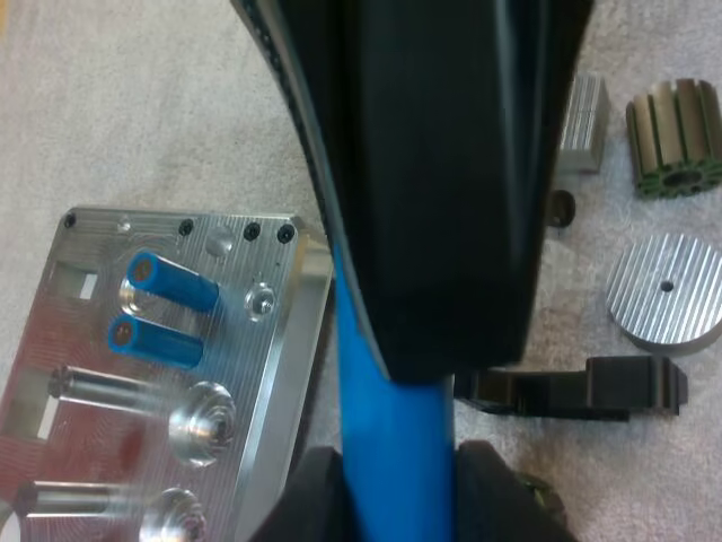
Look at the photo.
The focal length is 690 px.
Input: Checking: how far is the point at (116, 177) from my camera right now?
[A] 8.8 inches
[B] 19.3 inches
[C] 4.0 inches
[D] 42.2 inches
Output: [B]
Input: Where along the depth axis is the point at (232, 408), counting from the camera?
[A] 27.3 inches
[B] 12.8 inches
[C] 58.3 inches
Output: [B]
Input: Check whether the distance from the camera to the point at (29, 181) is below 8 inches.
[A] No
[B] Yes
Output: [A]
